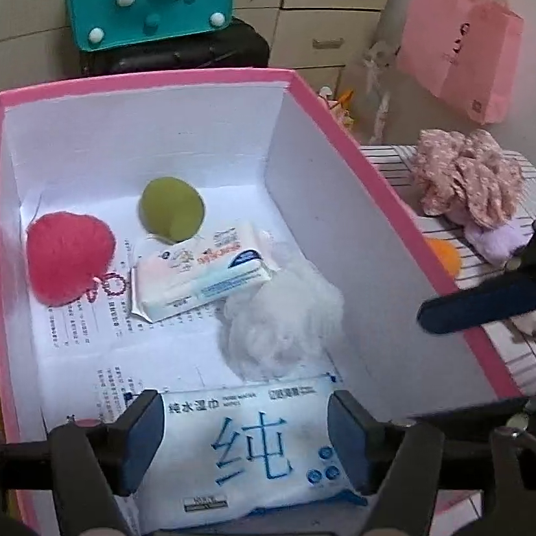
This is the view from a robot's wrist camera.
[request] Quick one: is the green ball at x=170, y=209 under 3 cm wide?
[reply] nope
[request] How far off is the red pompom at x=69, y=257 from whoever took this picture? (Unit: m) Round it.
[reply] It's about 0.28 m away.
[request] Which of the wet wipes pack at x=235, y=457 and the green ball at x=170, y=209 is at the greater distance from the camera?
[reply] The green ball is farther.
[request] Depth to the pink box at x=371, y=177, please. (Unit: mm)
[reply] That's 263 mm.
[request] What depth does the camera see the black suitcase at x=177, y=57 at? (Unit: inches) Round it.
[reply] The black suitcase at x=177, y=57 sits about 31 in away.
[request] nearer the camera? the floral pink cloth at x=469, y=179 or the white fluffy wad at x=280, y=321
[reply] The white fluffy wad, I think.
